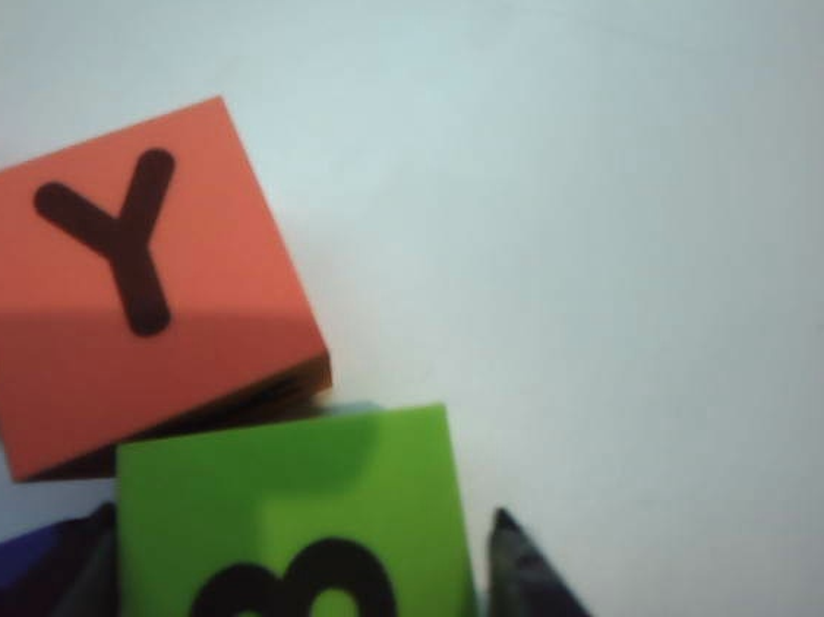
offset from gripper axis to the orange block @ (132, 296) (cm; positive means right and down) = [-2.7, -2.7]
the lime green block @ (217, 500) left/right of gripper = left
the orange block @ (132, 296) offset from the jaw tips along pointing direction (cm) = 2.1
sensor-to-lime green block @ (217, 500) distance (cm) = 9.1
